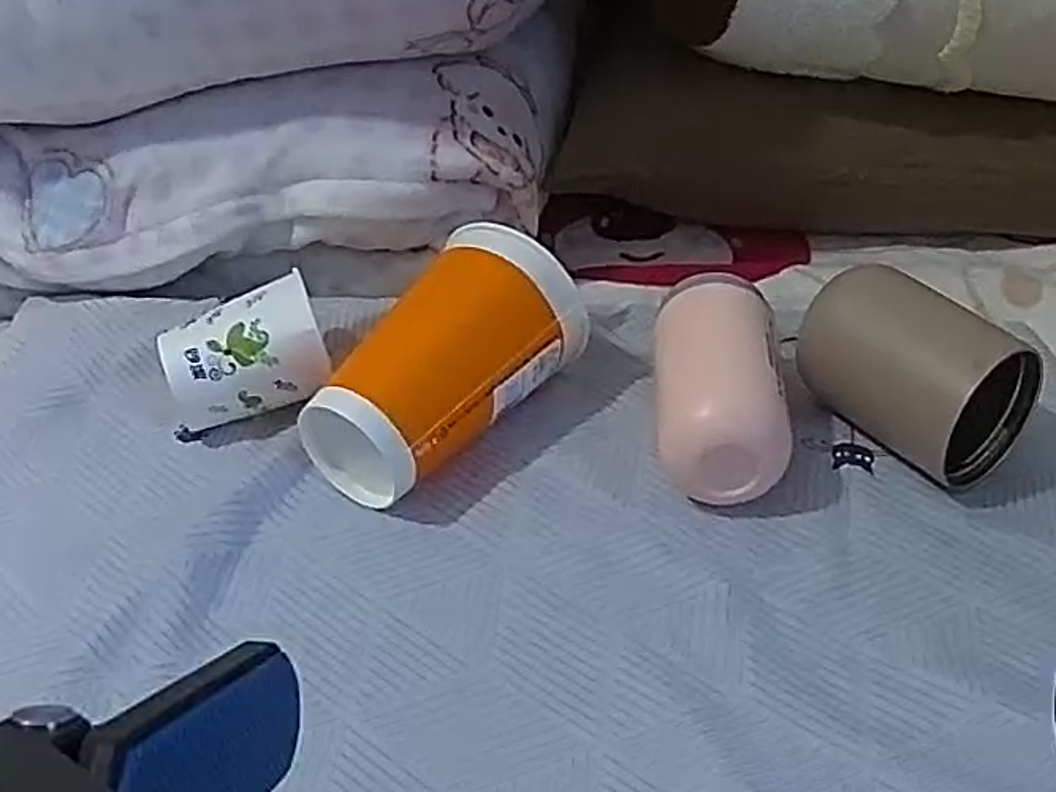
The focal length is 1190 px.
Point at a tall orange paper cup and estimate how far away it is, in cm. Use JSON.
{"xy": [486, 323], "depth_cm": 54.0}
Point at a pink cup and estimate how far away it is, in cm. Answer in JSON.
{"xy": [724, 417], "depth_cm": 50.7}
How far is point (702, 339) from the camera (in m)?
0.55
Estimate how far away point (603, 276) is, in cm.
71.8
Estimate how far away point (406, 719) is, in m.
0.43
